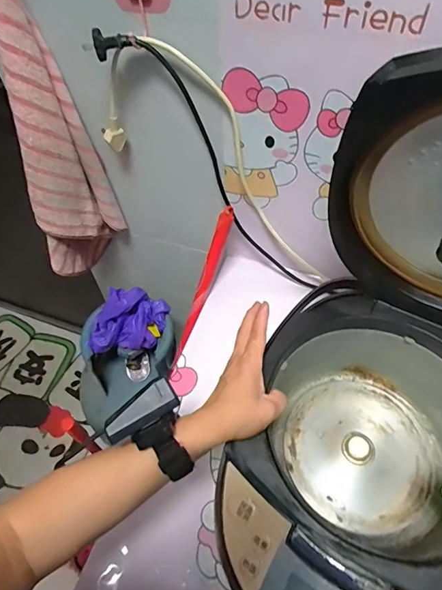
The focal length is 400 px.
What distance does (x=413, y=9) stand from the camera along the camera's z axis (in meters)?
0.374

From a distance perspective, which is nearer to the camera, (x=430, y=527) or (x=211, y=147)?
(x=430, y=527)

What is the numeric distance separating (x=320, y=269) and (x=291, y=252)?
6.4cm

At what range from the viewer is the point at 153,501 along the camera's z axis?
1.655ft

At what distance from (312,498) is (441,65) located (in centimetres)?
43.0

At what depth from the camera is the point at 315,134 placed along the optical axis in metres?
0.502

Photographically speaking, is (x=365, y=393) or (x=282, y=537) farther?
(x=365, y=393)

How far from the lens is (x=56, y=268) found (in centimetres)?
69.5

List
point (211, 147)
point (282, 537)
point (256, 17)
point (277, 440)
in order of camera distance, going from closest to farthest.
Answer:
1. point (282, 537)
2. point (256, 17)
3. point (277, 440)
4. point (211, 147)

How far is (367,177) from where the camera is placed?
382 millimetres

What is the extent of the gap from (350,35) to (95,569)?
64.5 centimetres

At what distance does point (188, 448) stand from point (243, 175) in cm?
37.8

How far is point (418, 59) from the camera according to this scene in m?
0.287

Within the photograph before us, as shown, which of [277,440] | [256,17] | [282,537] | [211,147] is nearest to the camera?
[282,537]

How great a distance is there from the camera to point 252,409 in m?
0.386

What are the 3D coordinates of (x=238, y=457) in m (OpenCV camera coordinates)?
(0.016, 0.153, 0.388)

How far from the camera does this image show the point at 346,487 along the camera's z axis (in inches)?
18.56

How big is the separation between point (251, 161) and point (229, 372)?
0.310 m

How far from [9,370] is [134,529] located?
113.8cm

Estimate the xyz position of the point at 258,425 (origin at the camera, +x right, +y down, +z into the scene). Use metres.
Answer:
(0.035, 0.123, 0.388)

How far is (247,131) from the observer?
1.742ft

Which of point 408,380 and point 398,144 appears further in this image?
point 408,380

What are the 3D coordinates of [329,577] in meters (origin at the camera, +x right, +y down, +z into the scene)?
(0.080, 0.211, 0.314)
